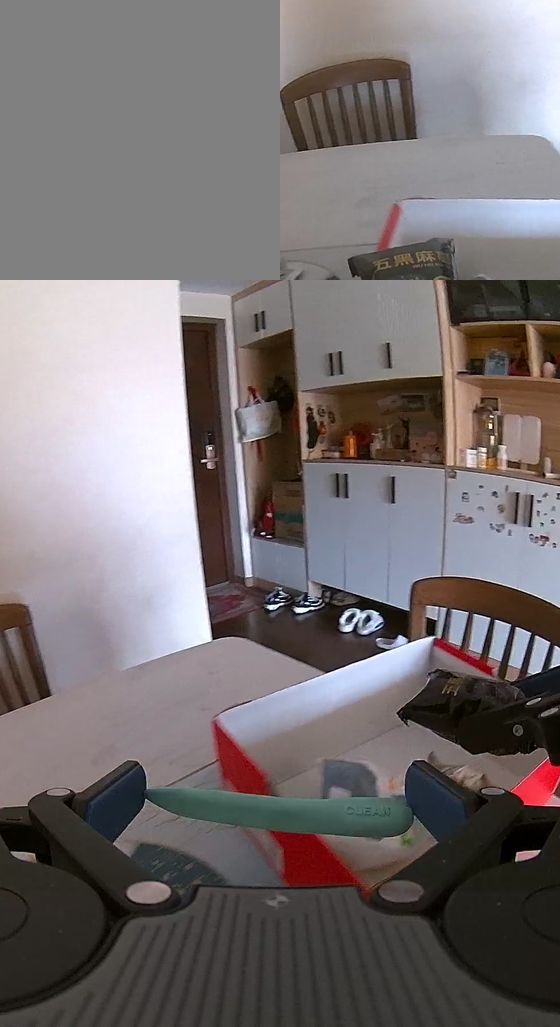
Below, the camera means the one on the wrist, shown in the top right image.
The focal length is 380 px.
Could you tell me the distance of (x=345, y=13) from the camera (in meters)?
1.238

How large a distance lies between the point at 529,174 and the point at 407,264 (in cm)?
47.3

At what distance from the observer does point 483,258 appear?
0.382 m

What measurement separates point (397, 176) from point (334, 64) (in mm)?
811

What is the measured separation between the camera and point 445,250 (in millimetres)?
159

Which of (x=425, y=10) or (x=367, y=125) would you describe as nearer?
(x=425, y=10)

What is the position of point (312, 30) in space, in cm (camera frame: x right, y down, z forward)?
(-37.1, -38.9, 126.5)

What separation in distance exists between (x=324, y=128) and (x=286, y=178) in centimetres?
67.8

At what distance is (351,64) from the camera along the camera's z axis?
1249 mm

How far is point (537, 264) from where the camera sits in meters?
0.373

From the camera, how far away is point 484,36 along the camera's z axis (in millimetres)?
1258

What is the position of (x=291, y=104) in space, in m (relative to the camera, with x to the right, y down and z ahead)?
(-0.430, -0.131, 1.239)

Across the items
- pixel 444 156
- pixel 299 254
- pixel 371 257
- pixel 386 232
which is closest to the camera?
pixel 371 257

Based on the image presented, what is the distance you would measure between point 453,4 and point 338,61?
17.14 inches

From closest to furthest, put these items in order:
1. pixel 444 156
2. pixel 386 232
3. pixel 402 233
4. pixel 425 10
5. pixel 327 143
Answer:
pixel 386 232
pixel 402 233
pixel 444 156
pixel 425 10
pixel 327 143

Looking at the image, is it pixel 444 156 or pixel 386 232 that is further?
pixel 444 156

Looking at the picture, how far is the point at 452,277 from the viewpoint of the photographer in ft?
0.470

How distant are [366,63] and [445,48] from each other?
269 millimetres

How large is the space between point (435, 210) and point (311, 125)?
1.033 meters

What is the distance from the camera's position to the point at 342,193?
60.3 cm

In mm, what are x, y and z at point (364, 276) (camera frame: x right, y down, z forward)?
(-22, 54, 145)

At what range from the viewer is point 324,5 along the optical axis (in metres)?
1.225

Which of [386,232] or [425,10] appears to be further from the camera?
[425,10]
